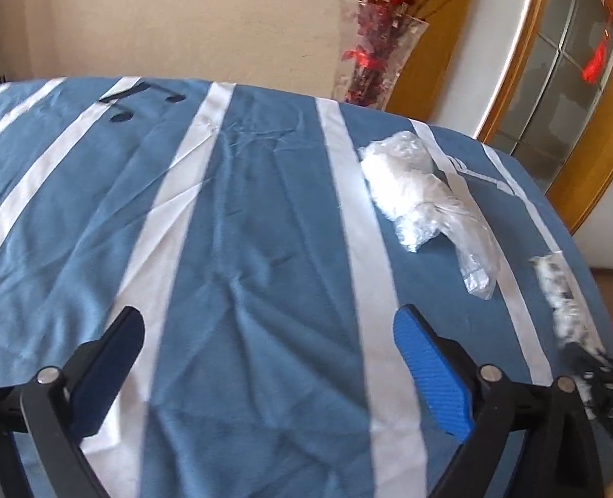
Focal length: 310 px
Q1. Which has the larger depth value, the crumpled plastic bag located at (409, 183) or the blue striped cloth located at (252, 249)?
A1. The crumpled plastic bag

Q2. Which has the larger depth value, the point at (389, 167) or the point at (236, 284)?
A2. The point at (389, 167)

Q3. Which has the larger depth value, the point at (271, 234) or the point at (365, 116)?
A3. The point at (365, 116)

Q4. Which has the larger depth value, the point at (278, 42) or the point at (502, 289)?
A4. The point at (278, 42)

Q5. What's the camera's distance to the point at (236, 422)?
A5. 118 mm

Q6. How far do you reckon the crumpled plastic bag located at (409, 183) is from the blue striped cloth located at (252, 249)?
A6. 123 mm

